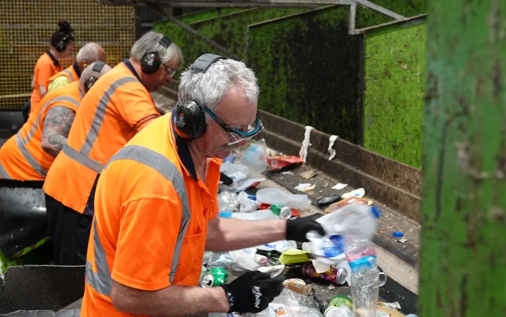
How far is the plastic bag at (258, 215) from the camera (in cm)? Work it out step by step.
Opposite edges: (231, 217), (276, 215)
True size ≈ 31.2 cm
Size in pixels = √((276 - 231)² + (217 - 215)²) = 45 px
Focal length ≈ 600 px
Depth = focal length · true size / size in pixels = 600 · 31.2 / 45 = 416.0 cm
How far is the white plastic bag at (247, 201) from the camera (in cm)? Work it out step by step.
Opposite edges: (238, 203), (259, 203)
True size ≈ 16.7 cm
Size in pixels = 259 - 238 = 21 px
Depth = focal length · true size / size in pixels = 600 · 16.7 / 21 = 477.1 cm
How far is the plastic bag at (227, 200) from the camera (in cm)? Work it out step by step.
Opposite edges: (227, 191), (228, 211)
True size ≈ 16.6 cm
Size in pixels = √((228 - 227)² + (211 - 191)²) = 20 px
Depth = focal length · true size / size in pixels = 600 · 16.6 / 20 = 498.0 cm
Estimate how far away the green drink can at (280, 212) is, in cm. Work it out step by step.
Opposite edges: (269, 208), (292, 214)
True size ≈ 16.4 cm
Size in pixels = √((292 - 269)² + (214 - 208)²) = 24 px
Depth = focal length · true size / size in pixels = 600 · 16.4 / 24 = 410.0 cm
